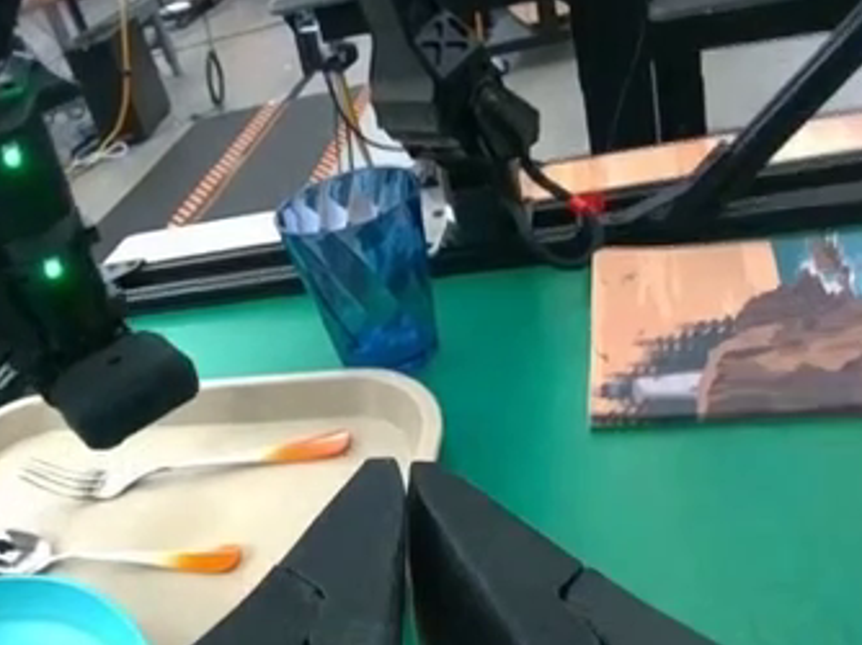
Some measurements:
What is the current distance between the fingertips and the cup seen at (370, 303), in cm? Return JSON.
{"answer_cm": 40.0}
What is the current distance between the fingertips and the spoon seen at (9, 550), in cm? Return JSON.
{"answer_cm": 44.1}
